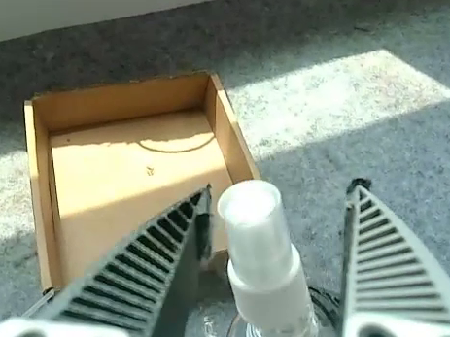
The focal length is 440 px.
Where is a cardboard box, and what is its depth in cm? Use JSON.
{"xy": [119, 151], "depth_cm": 36.2}
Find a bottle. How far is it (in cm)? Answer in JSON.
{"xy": [278, 331], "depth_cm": 13.8}
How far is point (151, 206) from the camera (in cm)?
33.8
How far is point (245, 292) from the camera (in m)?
0.13
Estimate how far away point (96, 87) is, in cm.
35.1
